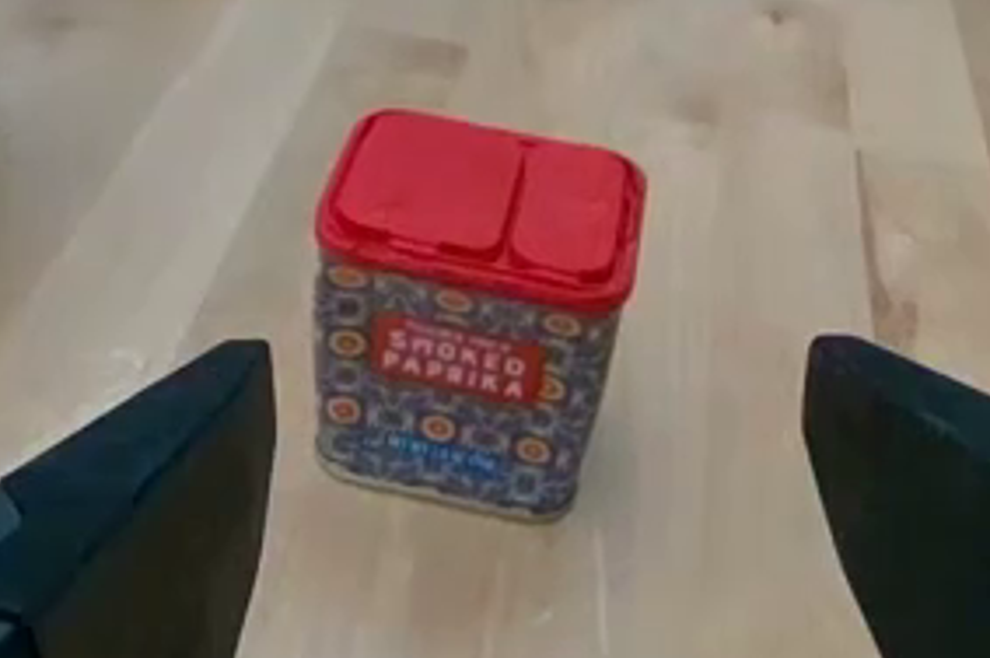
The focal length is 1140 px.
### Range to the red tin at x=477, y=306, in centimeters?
~22.8 centimeters

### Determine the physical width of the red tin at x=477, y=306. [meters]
~0.061 meters

